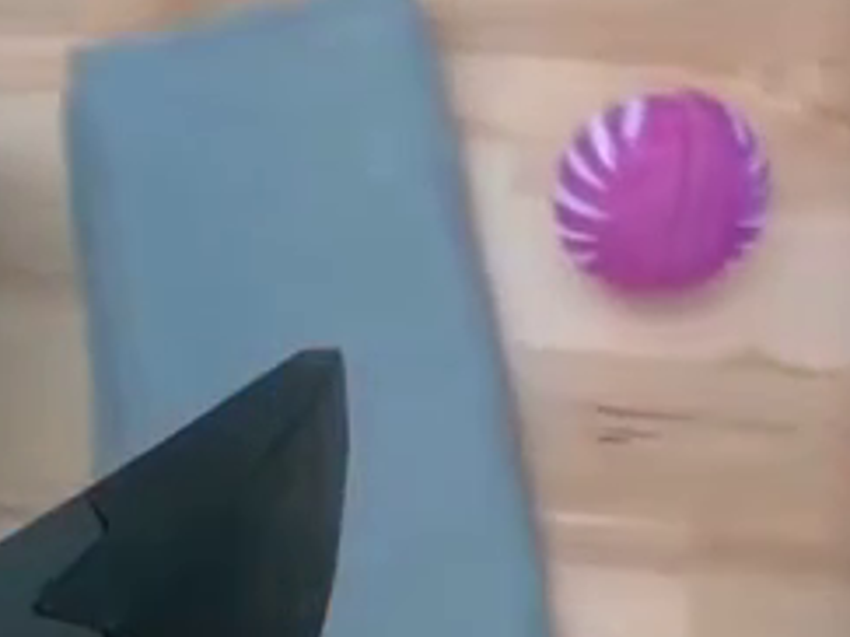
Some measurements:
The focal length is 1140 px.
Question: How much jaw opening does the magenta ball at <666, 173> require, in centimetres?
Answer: Around 5 centimetres across.

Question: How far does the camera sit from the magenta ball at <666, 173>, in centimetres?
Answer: Looks like 28 centimetres.

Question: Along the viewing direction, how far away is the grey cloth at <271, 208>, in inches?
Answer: About 12 inches from the camera.

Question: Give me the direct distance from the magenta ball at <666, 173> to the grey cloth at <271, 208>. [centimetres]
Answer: Straight line: 11 centimetres.

